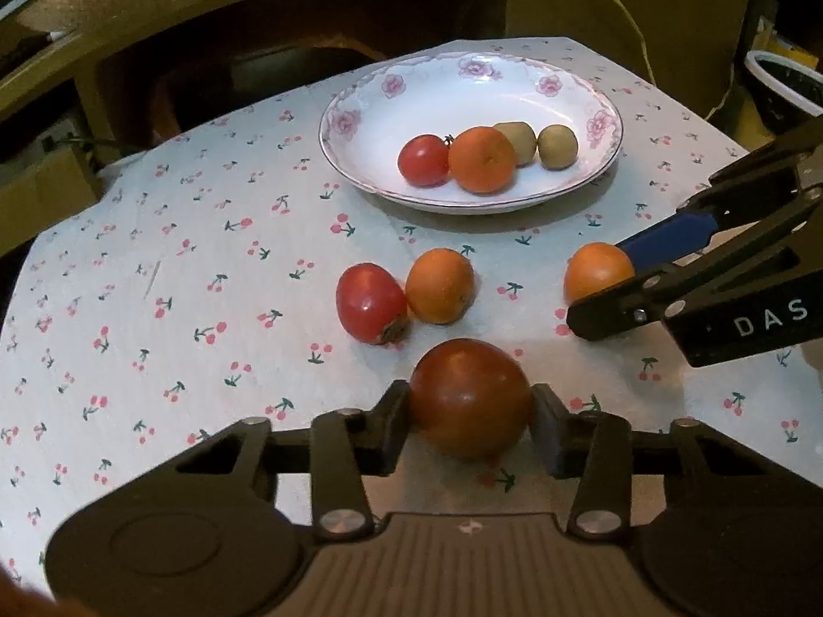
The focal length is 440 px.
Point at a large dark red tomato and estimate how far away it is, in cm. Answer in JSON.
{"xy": [471, 395], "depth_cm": 12.5}
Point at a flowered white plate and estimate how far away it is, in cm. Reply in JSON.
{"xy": [444, 94], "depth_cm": 29.6}
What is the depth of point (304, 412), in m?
0.160
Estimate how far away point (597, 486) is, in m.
0.070
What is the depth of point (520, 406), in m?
0.131
